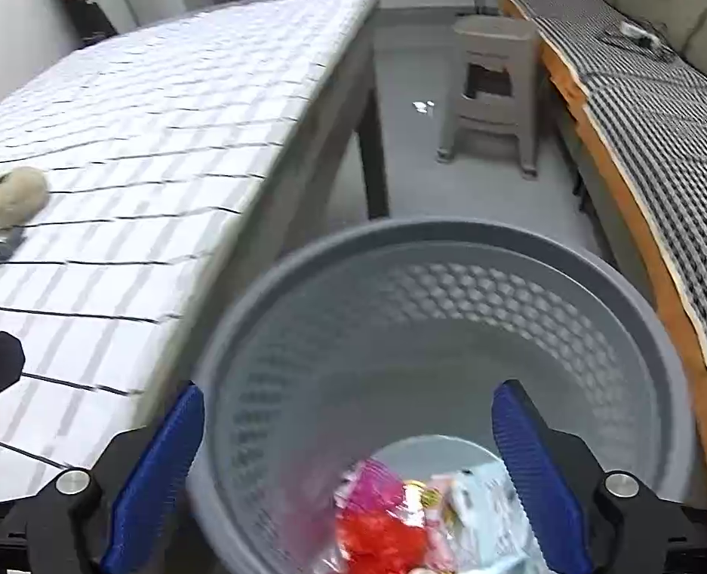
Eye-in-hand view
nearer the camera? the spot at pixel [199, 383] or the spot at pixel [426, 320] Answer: The spot at pixel [199, 383] sits closer.
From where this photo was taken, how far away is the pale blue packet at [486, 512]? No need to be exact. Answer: It's 14 inches away.
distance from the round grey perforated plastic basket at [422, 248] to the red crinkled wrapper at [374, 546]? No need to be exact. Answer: They're about 10 inches apart.
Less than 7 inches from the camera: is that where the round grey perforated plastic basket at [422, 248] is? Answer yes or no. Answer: no
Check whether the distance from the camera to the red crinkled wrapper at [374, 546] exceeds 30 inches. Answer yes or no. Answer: no
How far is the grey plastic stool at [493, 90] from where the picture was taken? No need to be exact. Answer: The camera is 58 inches from the grey plastic stool at [493, 90].
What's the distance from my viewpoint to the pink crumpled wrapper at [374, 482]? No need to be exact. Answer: It's 16 inches away.
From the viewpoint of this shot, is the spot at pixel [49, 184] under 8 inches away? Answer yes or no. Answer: no
